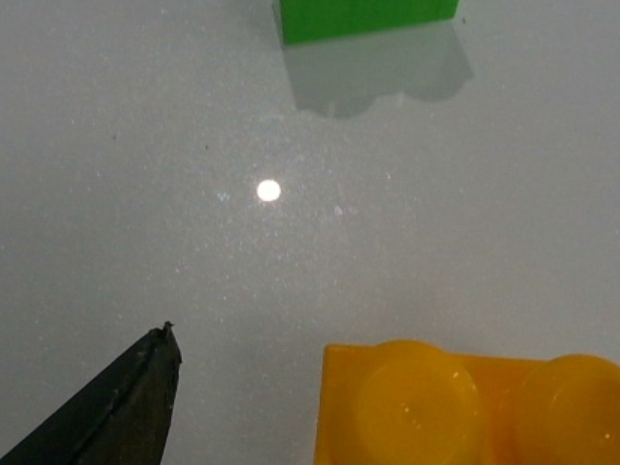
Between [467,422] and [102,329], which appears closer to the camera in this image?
[467,422]

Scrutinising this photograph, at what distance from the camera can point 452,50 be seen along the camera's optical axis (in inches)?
8.32

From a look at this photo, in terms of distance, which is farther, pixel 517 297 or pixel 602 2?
pixel 602 2

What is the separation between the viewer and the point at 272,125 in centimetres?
19.9

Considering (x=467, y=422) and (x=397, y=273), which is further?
(x=397, y=273)

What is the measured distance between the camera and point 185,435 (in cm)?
16.0

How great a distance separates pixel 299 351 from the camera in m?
0.17

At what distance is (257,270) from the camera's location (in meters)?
0.18

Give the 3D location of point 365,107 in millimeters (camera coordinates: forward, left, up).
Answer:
(201, -19, 43)

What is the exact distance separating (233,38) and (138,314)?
0.10m

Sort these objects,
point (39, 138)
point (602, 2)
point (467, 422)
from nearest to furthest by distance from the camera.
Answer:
point (467, 422)
point (39, 138)
point (602, 2)

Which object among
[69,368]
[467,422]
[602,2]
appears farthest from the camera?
[602,2]

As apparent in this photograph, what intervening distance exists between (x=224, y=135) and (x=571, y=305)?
120mm

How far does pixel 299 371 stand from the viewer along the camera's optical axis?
0.17 meters

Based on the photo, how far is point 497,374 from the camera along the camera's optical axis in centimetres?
11.4

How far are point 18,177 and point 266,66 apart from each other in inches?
3.45

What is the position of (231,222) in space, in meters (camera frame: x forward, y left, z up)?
(0.185, 0.023, 0.003)

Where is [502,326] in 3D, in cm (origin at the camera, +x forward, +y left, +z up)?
(16.9, -5.5, -2.7)

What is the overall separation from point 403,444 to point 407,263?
0.09 m

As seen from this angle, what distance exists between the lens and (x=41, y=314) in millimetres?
175

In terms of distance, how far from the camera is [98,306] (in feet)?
0.57

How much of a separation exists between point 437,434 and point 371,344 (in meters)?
0.07
